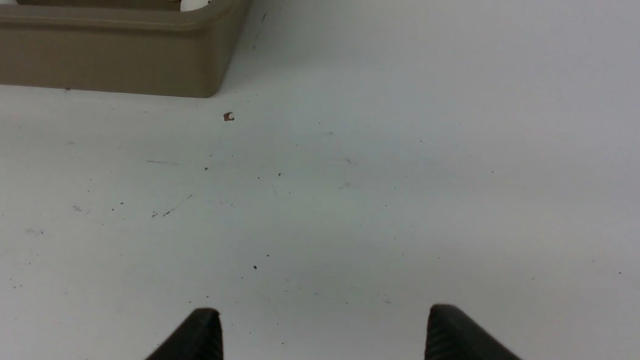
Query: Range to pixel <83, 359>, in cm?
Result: Estimated at 30.0cm.
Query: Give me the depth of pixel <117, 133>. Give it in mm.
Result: It's 417mm away.
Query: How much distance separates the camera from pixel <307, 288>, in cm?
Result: Its depth is about 32.5cm.
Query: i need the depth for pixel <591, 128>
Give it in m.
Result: Looks like 0.401m.
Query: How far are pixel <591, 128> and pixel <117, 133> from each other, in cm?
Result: 34.7cm
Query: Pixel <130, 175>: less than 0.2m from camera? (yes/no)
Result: No.
